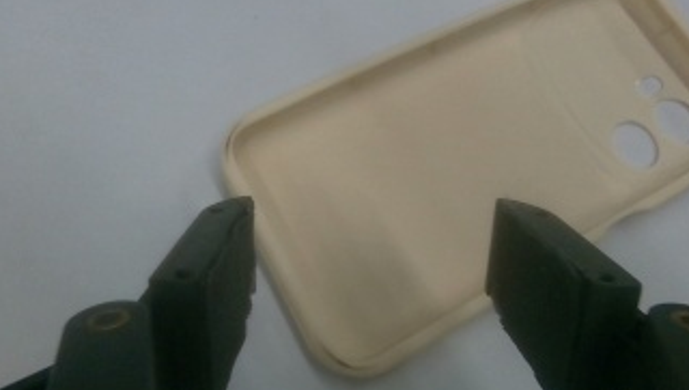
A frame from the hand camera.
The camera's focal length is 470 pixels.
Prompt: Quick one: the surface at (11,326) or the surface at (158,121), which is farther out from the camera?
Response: surface at (158,121)

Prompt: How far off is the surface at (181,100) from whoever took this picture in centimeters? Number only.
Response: 14.6

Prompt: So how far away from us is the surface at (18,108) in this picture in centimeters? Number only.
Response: 13.8

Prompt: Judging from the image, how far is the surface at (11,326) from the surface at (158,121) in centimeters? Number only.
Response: 6.9

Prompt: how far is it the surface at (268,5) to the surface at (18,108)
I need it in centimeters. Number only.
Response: 8.6

